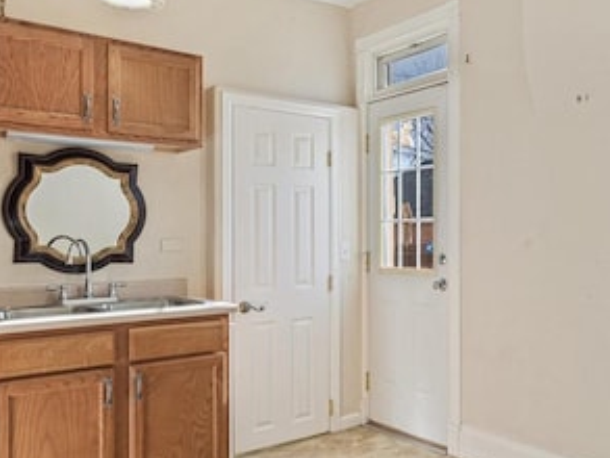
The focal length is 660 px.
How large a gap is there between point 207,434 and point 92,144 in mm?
1546

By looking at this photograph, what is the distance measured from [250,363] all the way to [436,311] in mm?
1119

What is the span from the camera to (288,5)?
4313 mm

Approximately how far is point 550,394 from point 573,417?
16 cm

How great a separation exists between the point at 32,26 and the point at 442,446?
9.91ft

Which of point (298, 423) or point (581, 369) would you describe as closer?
point (581, 369)

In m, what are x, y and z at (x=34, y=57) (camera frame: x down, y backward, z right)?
(-0.77, -3.26, -1.17)

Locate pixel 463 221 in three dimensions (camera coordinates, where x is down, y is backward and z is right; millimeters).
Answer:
(-41, -3649, 898)

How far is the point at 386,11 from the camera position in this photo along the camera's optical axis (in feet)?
13.8

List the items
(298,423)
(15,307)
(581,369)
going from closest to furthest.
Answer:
(581,369) → (15,307) → (298,423)

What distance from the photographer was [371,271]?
4381 millimetres

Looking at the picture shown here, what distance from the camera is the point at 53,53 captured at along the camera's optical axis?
3299mm

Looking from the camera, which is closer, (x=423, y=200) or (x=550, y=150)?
(x=550, y=150)

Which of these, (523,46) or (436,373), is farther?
(436,373)

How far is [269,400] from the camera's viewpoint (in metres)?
4.08

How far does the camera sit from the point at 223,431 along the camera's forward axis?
3383 millimetres

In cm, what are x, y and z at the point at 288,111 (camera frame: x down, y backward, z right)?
(-72, -414, -8)

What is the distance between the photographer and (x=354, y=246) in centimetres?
441

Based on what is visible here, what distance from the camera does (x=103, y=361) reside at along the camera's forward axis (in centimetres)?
310

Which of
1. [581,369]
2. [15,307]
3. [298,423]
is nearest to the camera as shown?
[581,369]

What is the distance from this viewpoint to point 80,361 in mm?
3050

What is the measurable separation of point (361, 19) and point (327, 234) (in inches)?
57.8

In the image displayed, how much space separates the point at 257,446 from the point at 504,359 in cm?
156
